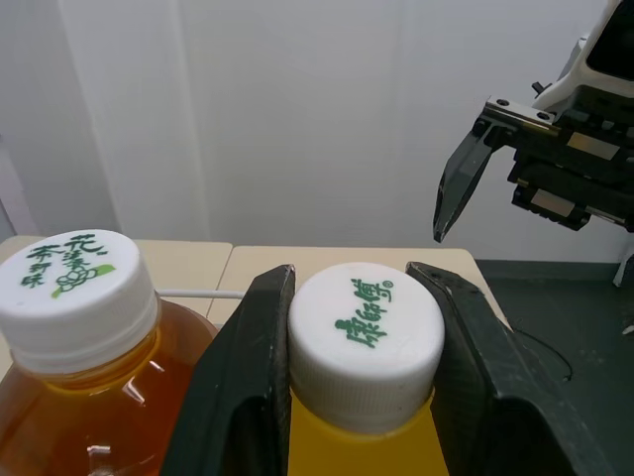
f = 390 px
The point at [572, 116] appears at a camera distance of 0.159 m.
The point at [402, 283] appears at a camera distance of 0.083 m.
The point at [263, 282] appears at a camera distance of 0.083 m.
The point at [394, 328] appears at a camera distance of 0.072 m.
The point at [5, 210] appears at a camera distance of 0.731 m.
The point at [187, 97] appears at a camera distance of 0.877 m.
